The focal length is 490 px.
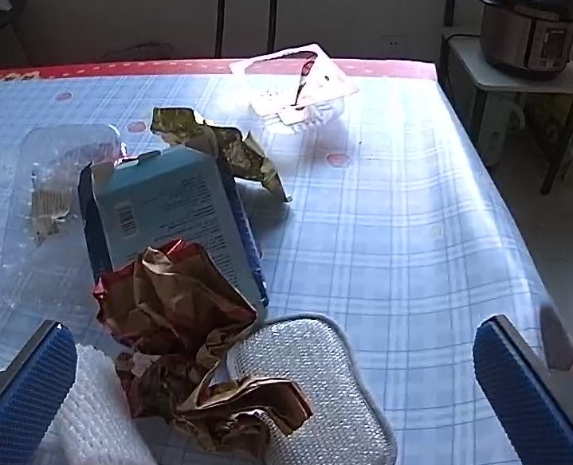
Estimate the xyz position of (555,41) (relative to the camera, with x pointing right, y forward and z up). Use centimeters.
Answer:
(71.6, 107.8, 48.1)

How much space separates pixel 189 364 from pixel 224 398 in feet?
0.15

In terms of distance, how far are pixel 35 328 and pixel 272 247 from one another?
0.24 meters

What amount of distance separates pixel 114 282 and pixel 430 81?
51.3 centimetres

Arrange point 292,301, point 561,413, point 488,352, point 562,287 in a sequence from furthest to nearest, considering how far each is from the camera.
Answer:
point 562,287, point 292,301, point 488,352, point 561,413

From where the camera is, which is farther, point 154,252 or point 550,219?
point 550,219

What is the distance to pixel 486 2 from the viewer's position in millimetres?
1121

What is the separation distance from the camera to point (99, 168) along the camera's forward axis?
0.41 meters

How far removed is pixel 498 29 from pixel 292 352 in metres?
1.16

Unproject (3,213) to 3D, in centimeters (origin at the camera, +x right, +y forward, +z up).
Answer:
(-34.0, 52.1, 1.5)

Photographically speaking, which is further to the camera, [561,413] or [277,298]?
[277,298]

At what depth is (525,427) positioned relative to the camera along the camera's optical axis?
9.0cm

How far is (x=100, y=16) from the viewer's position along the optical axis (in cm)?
141.2

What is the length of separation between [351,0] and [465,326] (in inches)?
51.89

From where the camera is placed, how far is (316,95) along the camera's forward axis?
561mm

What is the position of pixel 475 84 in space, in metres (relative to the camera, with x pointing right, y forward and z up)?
(0.515, 1.216, 0.391)

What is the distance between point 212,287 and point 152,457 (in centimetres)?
12.6

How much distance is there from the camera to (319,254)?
45.5 centimetres

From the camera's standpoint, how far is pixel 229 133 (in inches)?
16.44

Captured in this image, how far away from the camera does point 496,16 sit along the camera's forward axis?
3.732 feet

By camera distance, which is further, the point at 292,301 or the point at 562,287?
the point at 562,287

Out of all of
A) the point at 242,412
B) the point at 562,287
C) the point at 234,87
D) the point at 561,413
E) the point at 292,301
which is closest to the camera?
the point at 561,413

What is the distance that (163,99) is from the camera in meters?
0.66
